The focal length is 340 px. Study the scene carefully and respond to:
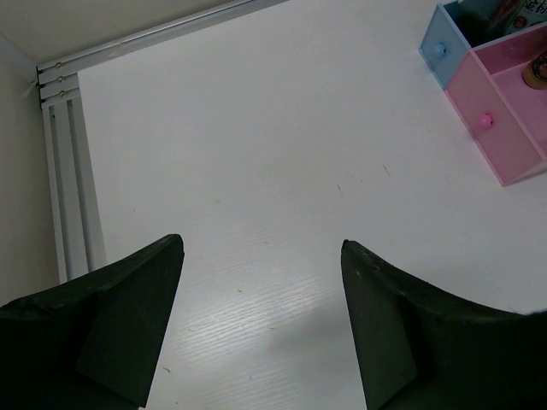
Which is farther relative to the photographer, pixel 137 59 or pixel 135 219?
pixel 137 59

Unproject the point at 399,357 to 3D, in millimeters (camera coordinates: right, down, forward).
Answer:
(30, 36, 81)

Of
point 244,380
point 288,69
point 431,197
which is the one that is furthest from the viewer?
point 288,69

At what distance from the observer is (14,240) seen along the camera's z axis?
1.352ft

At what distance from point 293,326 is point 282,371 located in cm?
4.7

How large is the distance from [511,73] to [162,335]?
52.7cm

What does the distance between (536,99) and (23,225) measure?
684 millimetres

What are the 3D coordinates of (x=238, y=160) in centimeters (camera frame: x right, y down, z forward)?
(-4.6, -6.3, 44.3)

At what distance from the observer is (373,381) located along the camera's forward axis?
10.2 centimetres

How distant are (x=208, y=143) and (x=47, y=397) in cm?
40.9

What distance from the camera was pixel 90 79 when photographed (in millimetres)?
510

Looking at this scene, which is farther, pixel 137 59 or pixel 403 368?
pixel 137 59

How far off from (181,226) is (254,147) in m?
0.14

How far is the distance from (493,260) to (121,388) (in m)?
0.40

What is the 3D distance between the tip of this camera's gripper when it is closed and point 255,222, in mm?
265

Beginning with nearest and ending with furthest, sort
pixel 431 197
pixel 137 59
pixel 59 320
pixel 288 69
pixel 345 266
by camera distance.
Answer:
pixel 59 320, pixel 345 266, pixel 431 197, pixel 288 69, pixel 137 59

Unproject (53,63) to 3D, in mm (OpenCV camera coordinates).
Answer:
(-361, -237, 544)

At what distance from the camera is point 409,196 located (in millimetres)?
406

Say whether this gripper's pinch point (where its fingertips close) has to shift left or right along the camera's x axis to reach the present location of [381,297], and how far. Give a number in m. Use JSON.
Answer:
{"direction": "right", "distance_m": 0.036}

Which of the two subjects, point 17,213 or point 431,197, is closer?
point 431,197

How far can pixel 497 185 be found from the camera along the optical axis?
1.312ft

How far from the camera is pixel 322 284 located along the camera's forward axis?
384mm

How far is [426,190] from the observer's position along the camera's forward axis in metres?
0.41

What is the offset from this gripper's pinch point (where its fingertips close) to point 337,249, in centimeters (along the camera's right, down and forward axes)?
(8.1, 3.2, 24.5)

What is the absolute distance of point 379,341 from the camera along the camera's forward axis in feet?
0.32

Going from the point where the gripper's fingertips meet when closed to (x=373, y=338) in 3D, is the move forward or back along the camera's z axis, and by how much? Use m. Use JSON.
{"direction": "back", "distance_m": 0.048}

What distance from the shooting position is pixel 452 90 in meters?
0.43
